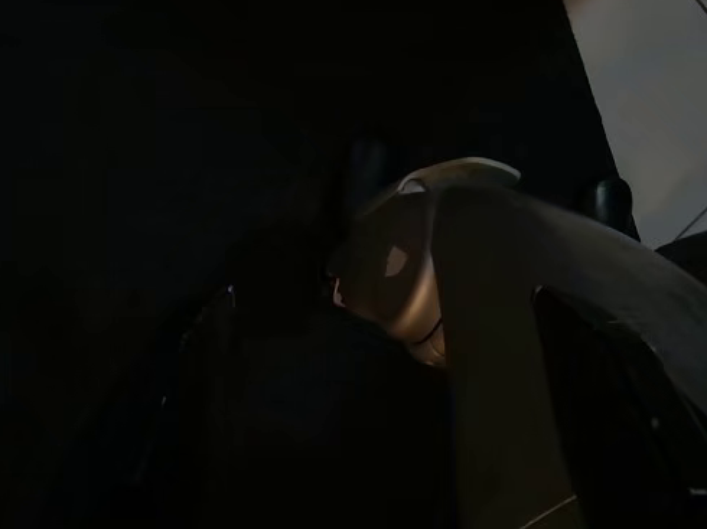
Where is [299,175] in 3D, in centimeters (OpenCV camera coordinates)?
(-5.7, -9.4, 60.1)

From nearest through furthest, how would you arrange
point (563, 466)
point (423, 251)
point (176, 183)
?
point (563, 466) < point (423, 251) < point (176, 183)

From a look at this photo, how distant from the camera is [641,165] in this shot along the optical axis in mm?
656

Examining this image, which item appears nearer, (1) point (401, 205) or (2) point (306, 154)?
(1) point (401, 205)

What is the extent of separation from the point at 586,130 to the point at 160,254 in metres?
0.485

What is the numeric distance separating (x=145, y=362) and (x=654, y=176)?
2.286 feet

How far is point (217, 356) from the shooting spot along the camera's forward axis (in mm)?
102

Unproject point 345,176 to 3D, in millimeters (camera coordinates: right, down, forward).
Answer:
(-8, -92, 603)

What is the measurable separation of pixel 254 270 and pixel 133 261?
12.8 cm

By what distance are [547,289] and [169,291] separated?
55.9 cm

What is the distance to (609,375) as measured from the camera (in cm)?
8.4

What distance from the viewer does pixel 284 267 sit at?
62.2 centimetres

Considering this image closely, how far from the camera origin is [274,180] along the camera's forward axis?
1.971 ft

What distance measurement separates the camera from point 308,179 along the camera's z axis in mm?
603

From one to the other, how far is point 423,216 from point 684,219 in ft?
1.801

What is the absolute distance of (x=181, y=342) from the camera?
3.39 inches

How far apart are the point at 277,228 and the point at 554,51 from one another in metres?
0.358

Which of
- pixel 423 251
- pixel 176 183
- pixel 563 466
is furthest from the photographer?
pixel 176 183

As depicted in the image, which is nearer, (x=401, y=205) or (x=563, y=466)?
(x=563, y=466)

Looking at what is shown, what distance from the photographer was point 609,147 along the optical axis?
647 mm

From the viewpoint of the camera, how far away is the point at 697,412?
0.076 m

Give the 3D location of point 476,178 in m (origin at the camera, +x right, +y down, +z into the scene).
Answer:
(0.056, -0.039, 0.262)

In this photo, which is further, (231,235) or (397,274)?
(231,235)
